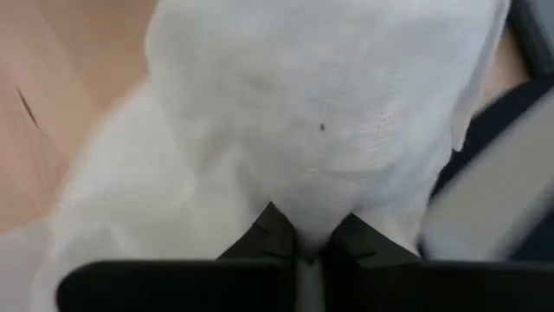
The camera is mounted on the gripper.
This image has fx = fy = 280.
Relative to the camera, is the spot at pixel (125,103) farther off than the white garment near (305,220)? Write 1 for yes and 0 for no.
1

